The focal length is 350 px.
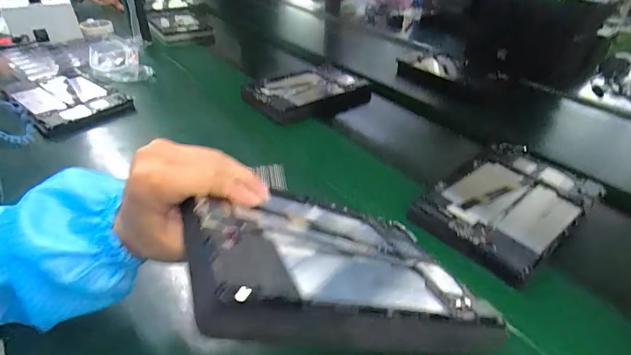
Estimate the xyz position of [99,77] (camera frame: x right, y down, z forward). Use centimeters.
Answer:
(-49.8, -23.2, 81.4)

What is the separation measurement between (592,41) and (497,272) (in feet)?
2.709

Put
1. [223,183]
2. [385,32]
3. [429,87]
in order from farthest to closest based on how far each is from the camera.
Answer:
[385,32] → [429,87] → [223,183]

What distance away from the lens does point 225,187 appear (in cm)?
23.7

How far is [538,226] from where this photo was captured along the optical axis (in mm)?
421

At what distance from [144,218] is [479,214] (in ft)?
1.246

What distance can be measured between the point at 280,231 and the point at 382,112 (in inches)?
22.64

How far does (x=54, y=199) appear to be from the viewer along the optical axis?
25.5 cm

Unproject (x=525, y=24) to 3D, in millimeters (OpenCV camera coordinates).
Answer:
(539, -394, 903)

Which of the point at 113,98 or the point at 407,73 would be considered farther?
the point at 407,73

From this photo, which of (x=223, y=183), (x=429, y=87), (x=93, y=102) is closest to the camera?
(x=223, y=183)

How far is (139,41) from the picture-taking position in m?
1.037

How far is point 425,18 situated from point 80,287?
5.051ft

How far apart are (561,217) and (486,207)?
88 millimetres

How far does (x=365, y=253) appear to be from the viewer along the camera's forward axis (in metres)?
0.283

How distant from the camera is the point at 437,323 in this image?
232 mm

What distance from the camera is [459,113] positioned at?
0.806 metres

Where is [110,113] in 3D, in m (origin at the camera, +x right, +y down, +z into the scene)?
(-0.396, -0.123, 0.683)

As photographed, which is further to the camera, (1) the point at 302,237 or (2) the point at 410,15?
(2) the point at 410,15

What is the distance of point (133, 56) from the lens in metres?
0.830

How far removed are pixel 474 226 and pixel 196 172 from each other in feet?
1.104

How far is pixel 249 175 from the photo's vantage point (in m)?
0.253

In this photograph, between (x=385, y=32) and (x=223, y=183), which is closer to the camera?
(x=223, y=183)
